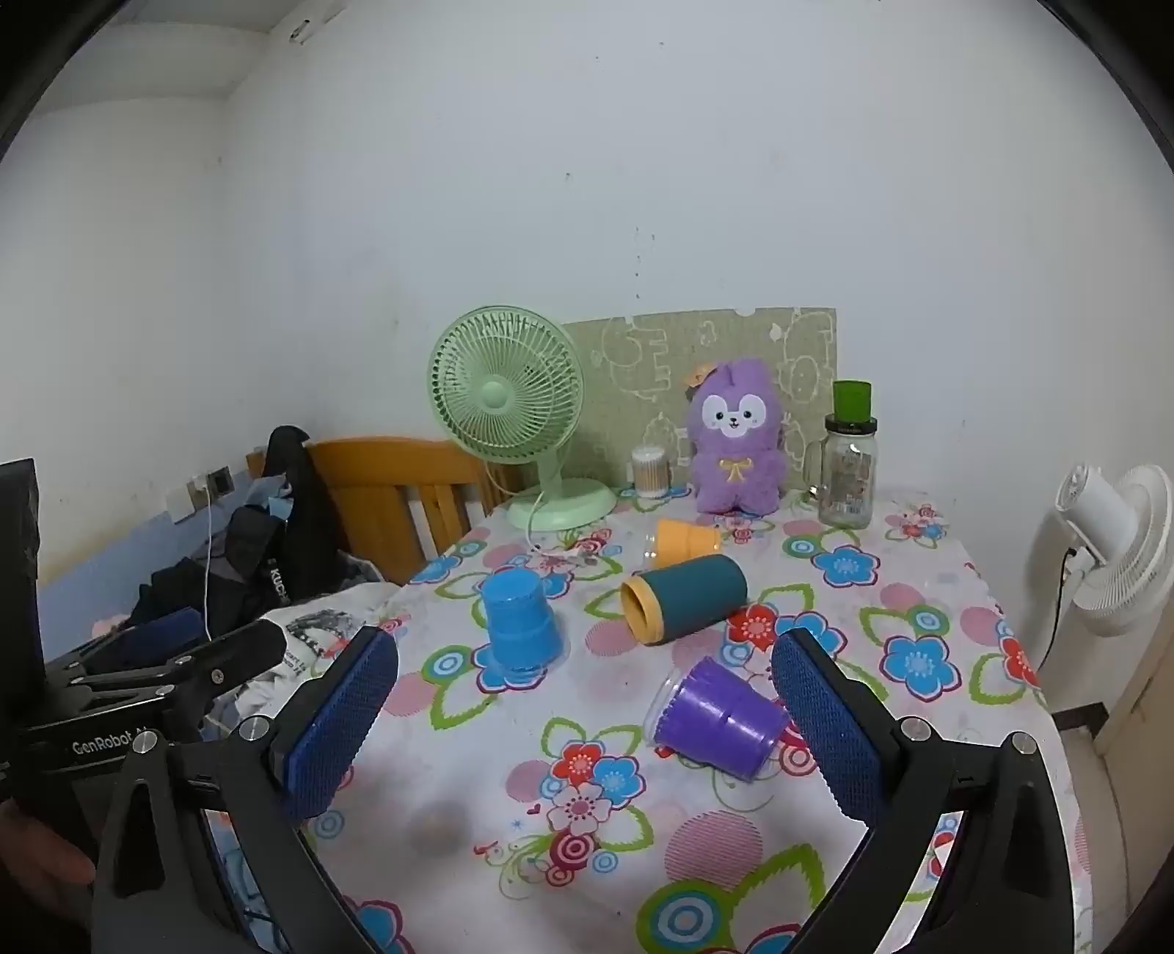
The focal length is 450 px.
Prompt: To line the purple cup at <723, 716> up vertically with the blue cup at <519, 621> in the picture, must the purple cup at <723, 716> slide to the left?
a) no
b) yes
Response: b)

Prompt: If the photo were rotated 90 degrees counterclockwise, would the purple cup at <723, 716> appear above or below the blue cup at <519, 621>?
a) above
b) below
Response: a)

